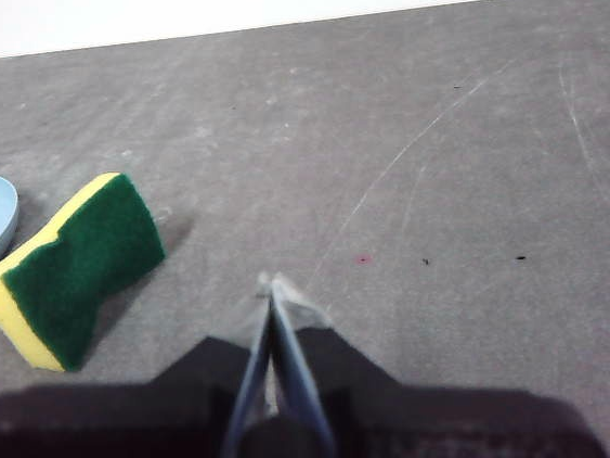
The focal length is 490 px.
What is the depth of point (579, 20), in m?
0.570
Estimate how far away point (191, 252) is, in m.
0.336
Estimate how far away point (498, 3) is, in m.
0.667
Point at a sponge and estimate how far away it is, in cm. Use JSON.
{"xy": [44, 292], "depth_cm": 24.7}
